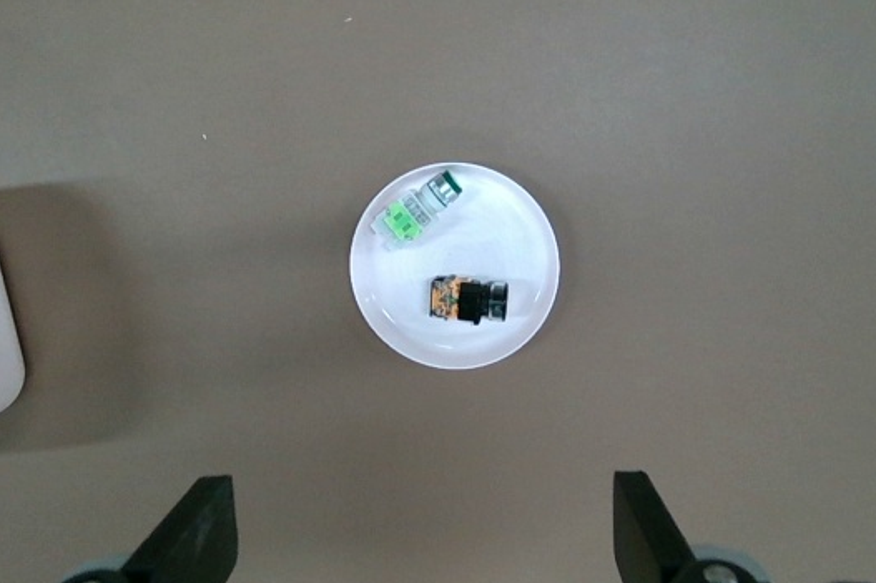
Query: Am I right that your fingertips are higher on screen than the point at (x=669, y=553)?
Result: Yes
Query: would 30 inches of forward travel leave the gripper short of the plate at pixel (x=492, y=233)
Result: No
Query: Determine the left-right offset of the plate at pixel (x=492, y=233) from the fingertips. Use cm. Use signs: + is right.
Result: +4
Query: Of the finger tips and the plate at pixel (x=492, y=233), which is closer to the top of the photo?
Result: The plate at pixel (x=492, y=233)
